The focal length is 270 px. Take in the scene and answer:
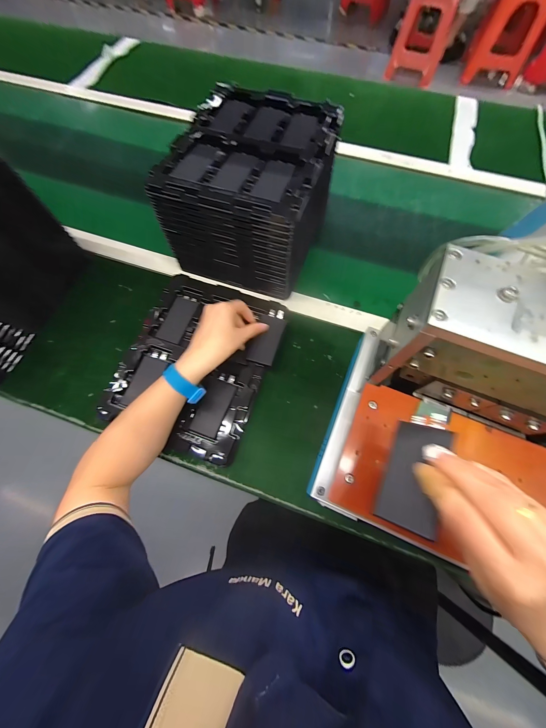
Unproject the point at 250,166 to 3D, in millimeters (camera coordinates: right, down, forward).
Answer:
(-31, -278, 373)

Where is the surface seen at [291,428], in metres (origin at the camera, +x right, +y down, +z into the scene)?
(0.029, 0.100, 0.413)

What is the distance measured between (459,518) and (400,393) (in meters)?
0.15

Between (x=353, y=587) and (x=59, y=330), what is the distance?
0.59m

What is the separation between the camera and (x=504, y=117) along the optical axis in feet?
2.23

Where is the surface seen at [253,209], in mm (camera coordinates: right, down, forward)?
(-25, -198, 341)

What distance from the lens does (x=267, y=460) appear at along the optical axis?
1.302 ft

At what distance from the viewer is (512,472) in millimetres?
276

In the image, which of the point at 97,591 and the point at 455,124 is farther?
the point at 455,124

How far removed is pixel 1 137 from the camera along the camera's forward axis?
95.3 centimetres

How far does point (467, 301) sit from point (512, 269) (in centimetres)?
4.8

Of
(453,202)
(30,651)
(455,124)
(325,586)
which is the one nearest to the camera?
(30,651)

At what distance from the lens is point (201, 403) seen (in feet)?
1.33

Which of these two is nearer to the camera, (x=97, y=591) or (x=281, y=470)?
(x=97, y=591)

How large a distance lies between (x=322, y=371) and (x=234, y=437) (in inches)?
6.90

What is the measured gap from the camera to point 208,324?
1.202 feet

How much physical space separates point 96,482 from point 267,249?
1.239ft

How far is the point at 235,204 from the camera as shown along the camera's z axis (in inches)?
13.56

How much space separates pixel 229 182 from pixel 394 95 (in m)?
0.68

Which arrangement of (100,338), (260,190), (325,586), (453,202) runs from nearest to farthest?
1. (325,586)
2. (260,190)
3. (100,338)
4. (453,202)

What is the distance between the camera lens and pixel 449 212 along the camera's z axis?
21.51 inches

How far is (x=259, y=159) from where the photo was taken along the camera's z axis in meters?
0.38

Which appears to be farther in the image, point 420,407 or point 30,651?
point 420,407
